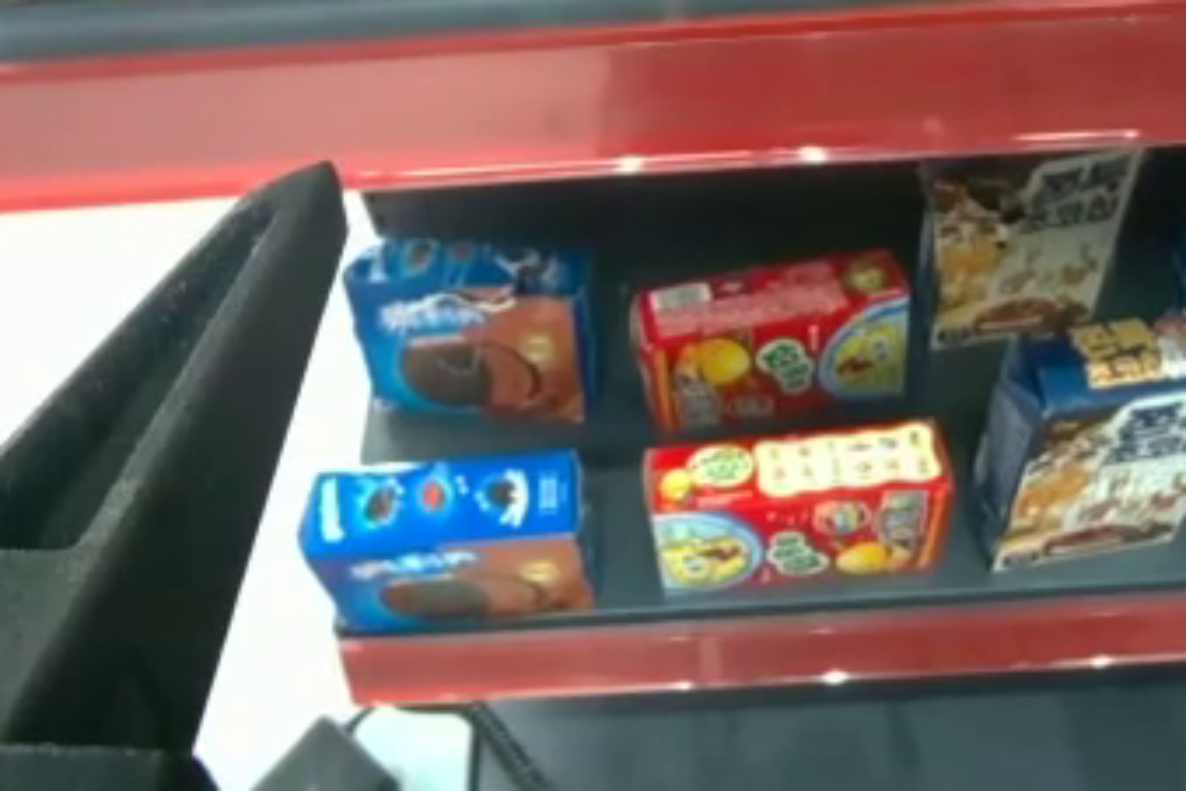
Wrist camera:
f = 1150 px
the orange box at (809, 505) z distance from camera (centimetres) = 53.5
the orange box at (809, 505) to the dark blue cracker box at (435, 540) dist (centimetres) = 17.3
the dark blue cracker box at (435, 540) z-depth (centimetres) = 52.0
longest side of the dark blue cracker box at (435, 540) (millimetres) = 126
